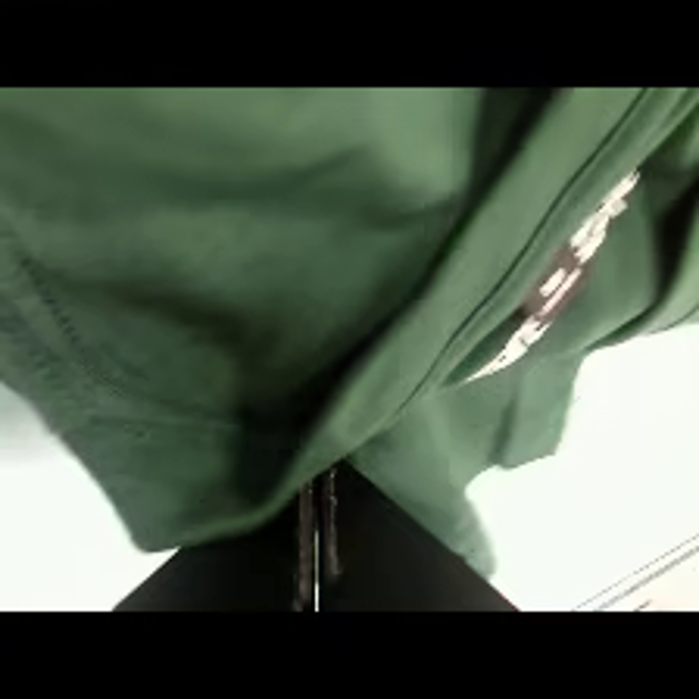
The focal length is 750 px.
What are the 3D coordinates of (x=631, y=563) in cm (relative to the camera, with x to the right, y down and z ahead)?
(17.5, 11.5, 42.7)

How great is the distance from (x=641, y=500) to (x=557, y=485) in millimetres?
96

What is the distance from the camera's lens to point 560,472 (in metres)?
0.300

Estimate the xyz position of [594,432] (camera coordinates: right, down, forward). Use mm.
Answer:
(107, 28, 298)

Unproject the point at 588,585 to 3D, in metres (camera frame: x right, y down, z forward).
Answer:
(0.142, 0.121, 0.404)

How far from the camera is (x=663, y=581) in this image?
0.470 meters

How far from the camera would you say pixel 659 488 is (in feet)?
1.253

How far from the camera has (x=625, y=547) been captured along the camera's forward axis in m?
0.405

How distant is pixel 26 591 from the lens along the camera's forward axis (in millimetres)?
169

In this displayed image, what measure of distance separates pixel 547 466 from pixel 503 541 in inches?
1.52

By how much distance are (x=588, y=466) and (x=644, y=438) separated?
0.123ft

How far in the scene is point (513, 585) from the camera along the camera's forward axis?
13.42 inches

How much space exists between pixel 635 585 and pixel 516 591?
0.144m

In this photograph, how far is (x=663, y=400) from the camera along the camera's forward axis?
32.0 centimetres

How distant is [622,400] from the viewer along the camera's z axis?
29.7 centimetres

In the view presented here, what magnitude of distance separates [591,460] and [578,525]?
1.90 inches

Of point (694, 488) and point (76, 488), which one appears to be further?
point (694, 488)

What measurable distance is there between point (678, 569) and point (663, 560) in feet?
0.092

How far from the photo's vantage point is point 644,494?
375mm
